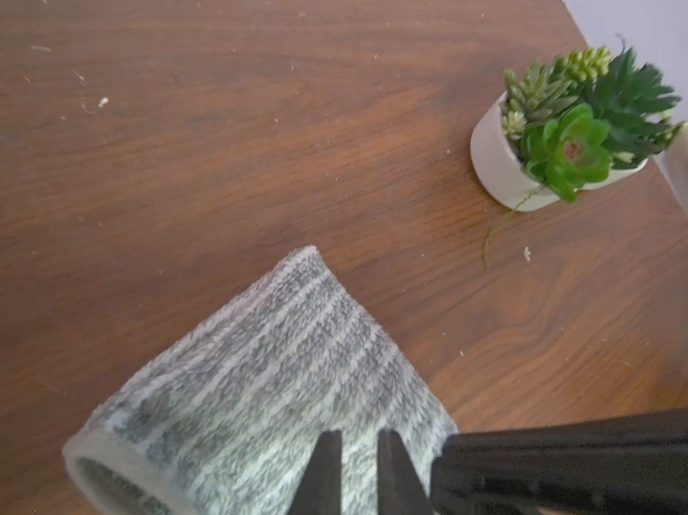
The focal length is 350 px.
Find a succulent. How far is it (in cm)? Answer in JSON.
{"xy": [567, 159], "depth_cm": 22.1}
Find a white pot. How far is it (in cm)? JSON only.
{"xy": [504, 178], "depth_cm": 25.9}
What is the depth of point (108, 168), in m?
0.183
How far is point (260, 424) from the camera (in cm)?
14.1
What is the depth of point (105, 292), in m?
0.164
